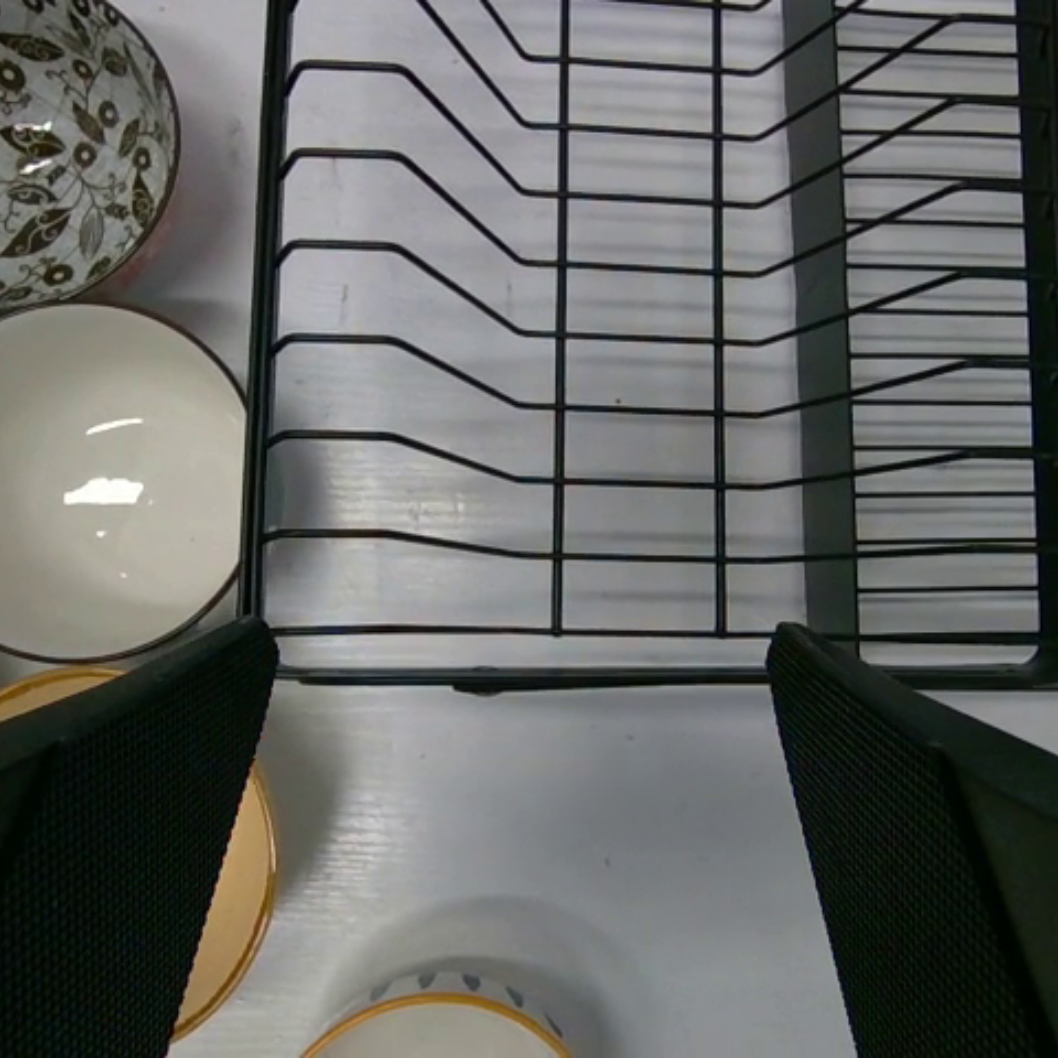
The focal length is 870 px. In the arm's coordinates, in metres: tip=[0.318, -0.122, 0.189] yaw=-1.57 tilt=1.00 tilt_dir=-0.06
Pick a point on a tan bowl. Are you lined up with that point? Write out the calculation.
Tan bowl: at (239, 915)
Going straight down, the gripper lands at: (493, 635)
Offset right in the image ≈ -0.082 m
Offset up in the image ≈ -0.092 m
Image right, in the arm's axes = (cos(yaw), sin(yaw)) = (cos(-1.57), sin(-1.57)) = (0.001, -1.000)
Image up, in the arm's axes = (-sin(yaw), cos(yaw)) = (1.000, 0.001)
Move = offset right * image right + offset up * image up = -0.082 * (0.001, -1.000) + (-0.092) * (1.000, 0.001) = (-0.092, 0.082) m
Goal = tip + move = (0.318, -0.122) + (-0.092, 0.082) = (0.226, -0.040) m
Distance to move = sqrt((-0.092)^2 + 0.082^2) = 0.123 m
Lined up (within 0.02 m)? 0.123 >= 0.02, so no
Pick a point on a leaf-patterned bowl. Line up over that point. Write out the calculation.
Leaf-patterned bowl: at (14, 122)
Going straight down, the gripper lands at: (493, 635)
Offset right in the image ≈ -0.184 m
Offset up in the image ≈ 0.188 m
Image right, in the arm's axes = (cos(yaw), sin(yaw)) = (cos(-1.57), sin(-1.57)) = (0.001, -1.000)
Image up, in the arm's axes = (-sin(yaw), cos(yaw)) = (1.000, 0.001)
Move = offset right * image right + offset up * image up = -0.184 * (0.001, -1.000) + 0.188 * (1.000, 0.001) = (0.188, 0.184) m
Goal = tip + move = (0.318, -0.122) + (0.188, 0.184) = (0.506, 0.062) m
Distance to move = sqrt(0.188^2 + 0.184^2) = 0.263 m
Lined up before the move (within 0.02 m)? 0.263 >= 0.02, so no
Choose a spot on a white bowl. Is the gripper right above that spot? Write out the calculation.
White bowl: at (62, 474)
Going straight down, the gripper lands at: (493, 635)
Offset right in the image ≈ -0.161 m
Offset up in the image ≈ 0.057 m
Image right, in the arm's axes = (cos(yaw), sin(yaw)) = (cos(-1.57), sin(-1.57)) = (0.001, -1.000)
Image up, in the arm's axes = (-sin(yaw), cos(yaw)) = (1.000, 0.001)
Move = offset right * image right + offset up * image up = -0.161 * (0.001, -1.000) + 0.057 * (1.000, 0.001) = (0.057, 0.161) m
Goal = tip + move = (0.318, -0.122) + (0.057, 0.161) = (0.375, 0.039) m
Distance to move = sqrt(0.057^2 + 0.161^2) = 0.171 m
Lined up (within 0.02 m)? 0.171 >= 0.02, so no
